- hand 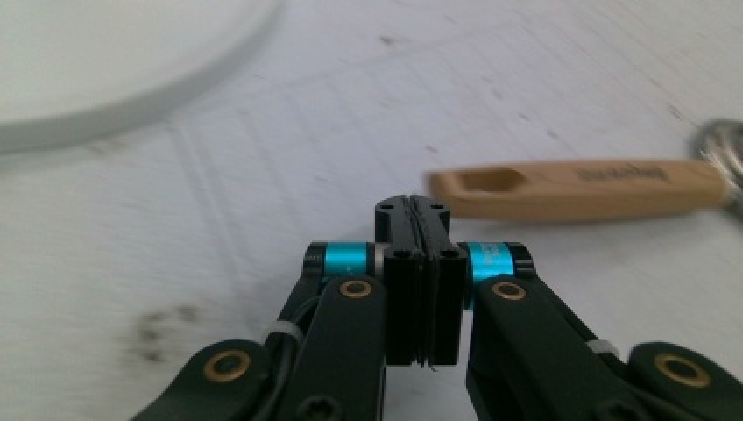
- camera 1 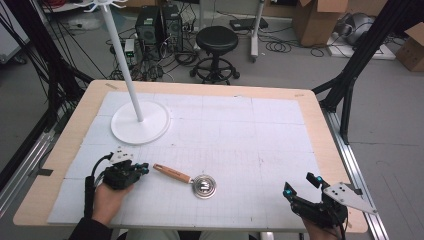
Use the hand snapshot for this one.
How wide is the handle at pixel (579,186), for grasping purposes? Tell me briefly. A grasp on the handle at pixel (579,186) requires a jaw opening of about 0.8 inches.
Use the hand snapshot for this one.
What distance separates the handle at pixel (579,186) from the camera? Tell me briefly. The range from the camera to the handle at pixel (579,186) is 5.0 inches.
